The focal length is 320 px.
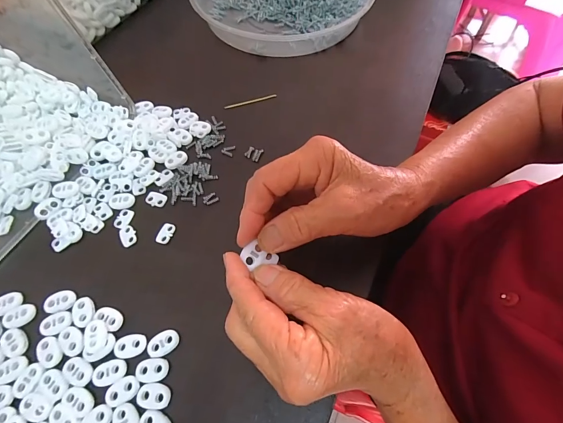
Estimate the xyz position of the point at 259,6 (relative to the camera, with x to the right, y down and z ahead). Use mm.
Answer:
(-29, -277, 425)

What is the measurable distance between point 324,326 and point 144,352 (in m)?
0.147

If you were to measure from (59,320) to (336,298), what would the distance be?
0.216 meters

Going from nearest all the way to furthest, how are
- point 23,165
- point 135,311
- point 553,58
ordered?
1. point 135,311
2. point 23,165
3. point 553,58

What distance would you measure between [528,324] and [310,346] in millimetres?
160

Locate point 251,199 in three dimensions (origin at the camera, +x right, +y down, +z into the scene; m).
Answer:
(-0.019, -0.008, 0.203)

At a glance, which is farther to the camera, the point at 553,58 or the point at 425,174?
the point at 553,58

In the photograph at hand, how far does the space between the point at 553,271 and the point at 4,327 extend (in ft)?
1.325

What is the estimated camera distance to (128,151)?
321mm

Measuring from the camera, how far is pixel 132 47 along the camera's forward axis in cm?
42.5

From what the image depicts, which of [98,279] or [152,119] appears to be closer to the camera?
[98,279]

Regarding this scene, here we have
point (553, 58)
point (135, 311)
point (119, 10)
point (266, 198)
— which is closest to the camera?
point (266, 198)

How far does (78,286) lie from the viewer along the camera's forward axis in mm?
269

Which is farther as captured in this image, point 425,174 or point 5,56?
point 5,56

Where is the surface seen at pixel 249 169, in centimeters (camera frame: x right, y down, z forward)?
(-3.1, -4.1, 31.5)

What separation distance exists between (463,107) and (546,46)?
2.535 feet

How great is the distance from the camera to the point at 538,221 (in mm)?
241

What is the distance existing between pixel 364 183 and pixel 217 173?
0.539 ft

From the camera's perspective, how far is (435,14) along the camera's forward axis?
41.7 cm

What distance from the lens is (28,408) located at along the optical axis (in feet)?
0.756

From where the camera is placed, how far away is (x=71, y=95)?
33.9 centimetres

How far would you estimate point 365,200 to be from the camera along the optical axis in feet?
0.631

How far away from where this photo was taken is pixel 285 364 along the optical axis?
16.6 cm
